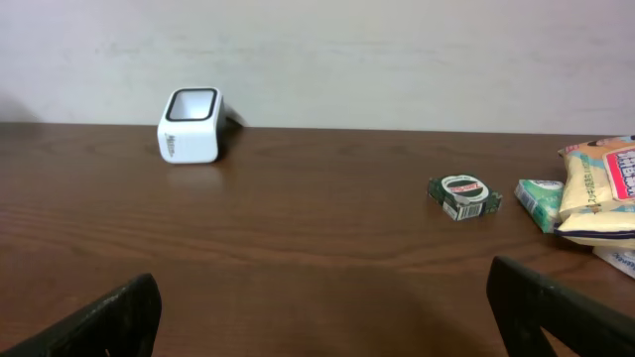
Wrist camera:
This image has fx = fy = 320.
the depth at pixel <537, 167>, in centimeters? Around 48.5 centimeters.
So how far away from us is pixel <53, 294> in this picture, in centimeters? About 29.4 centimeters from the camera.
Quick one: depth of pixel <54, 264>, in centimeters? Approximately 32.5 centimeters.
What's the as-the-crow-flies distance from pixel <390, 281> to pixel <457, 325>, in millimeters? ~67 millimeters
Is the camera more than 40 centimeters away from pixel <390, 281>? No
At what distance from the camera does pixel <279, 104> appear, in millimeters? Looks like 587 millimeters.
